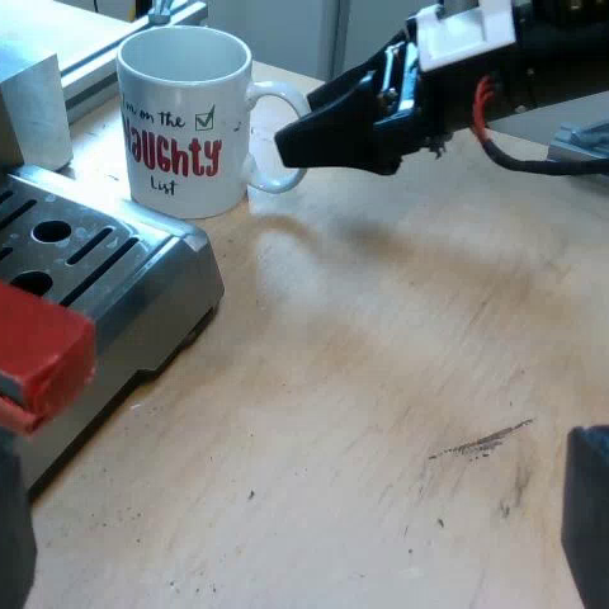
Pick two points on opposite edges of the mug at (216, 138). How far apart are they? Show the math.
Actual span ~ 11.8 cm
Edge pixels: (205, 26), (224, 211)
Span in pixels = sqrt((224 - 205)**2 + (211 - 26)**2) = 186 px
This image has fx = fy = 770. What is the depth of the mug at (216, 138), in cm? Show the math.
Depth = focal length * actual span / span in pixels = 770 * 11.8 / 186 = 48.8 cm
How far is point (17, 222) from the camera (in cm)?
39.5
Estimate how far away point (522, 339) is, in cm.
43.6
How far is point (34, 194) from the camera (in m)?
0.415
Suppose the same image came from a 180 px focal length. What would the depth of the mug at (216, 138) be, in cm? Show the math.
Depth = focal length * actual span / span in pixels = 180 * 11.8 / 186 = 11.4 cm
